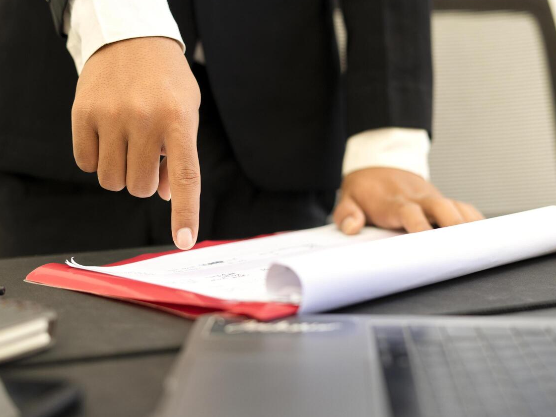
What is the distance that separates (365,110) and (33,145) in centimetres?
51

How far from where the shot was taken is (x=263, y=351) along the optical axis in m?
0.26

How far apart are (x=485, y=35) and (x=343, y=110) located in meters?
0.68

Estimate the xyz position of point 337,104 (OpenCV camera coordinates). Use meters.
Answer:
(0.11, -0.18, 0.93)

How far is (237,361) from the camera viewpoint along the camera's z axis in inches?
9.8

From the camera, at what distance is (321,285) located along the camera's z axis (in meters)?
0.33

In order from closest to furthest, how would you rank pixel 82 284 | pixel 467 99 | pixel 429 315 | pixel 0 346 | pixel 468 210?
pixel 0 346
pixel 429 315
pixel 82 284
pixel 468 210
pixel 467 99

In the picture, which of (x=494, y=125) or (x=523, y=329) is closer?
(x=523, y=329)

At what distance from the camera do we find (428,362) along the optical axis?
26 cm

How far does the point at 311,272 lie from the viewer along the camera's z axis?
0.33 meters

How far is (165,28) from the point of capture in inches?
19.5

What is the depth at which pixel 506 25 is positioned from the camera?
1.41 m

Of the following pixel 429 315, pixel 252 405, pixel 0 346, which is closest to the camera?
pixel 252 405

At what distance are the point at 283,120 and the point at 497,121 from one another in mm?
798

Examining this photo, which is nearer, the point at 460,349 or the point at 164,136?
the point at 460,349

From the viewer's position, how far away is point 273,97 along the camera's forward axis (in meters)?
0.84

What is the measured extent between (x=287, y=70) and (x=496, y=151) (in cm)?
78

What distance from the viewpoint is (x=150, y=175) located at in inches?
18.4

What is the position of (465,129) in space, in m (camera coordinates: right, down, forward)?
(0.50, -0.21, 1.40)

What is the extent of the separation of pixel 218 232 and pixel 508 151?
87cm

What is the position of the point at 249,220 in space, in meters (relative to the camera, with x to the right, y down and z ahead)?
(-0.05, 0.02, 0.92)

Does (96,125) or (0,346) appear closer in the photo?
(0,346)

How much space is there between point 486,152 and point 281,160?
77 centimetres
